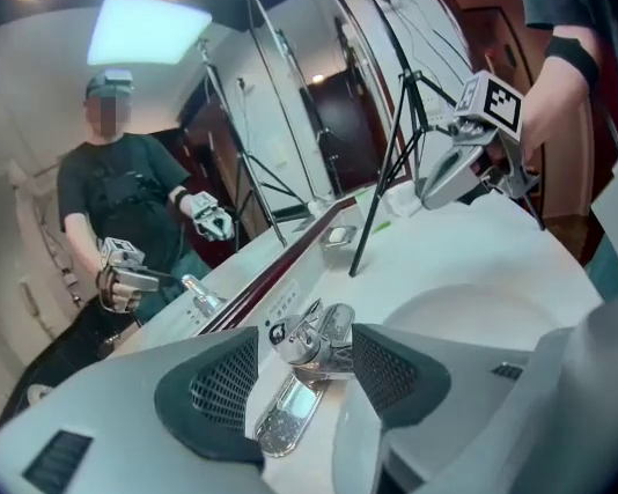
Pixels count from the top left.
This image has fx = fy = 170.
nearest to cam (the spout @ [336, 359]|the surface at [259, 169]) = spout @ [336, 359]
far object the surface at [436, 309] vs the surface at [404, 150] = surface at [404, 150]
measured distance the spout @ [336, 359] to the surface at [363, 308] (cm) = 15.5
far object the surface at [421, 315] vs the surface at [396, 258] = surface at [396, 258]
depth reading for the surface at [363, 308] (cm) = 31.7
